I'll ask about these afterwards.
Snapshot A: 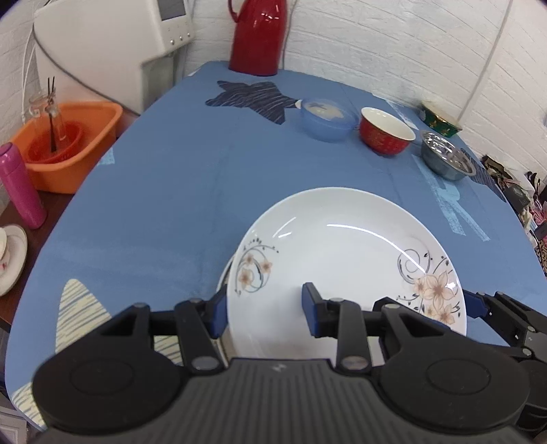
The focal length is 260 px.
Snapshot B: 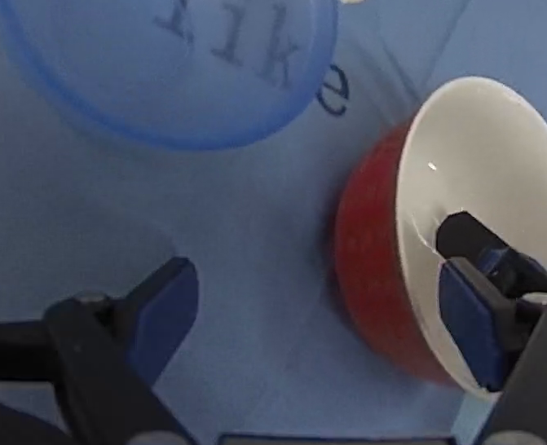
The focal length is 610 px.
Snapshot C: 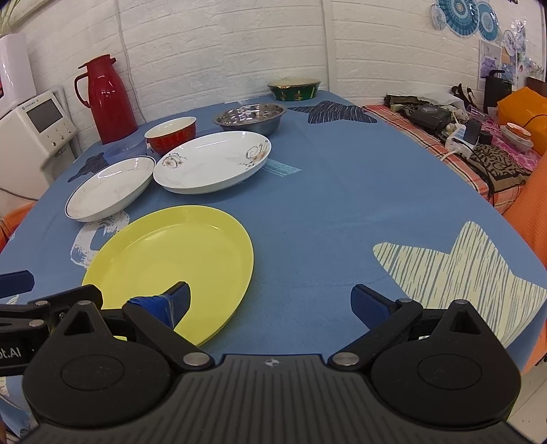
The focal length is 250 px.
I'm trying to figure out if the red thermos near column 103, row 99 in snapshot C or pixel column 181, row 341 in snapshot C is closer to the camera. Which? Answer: pixel column 181, row 341 in snapshot C
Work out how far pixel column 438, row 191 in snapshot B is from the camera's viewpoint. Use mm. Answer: 224 mm
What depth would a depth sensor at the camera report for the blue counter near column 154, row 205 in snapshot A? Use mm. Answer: 247 mm
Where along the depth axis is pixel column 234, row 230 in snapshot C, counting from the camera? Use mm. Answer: 251 mm
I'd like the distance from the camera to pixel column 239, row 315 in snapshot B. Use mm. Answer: 191 mm
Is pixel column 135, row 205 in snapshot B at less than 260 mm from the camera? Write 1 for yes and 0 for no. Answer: 1
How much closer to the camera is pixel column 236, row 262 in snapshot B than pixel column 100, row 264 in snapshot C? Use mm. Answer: 40 mm
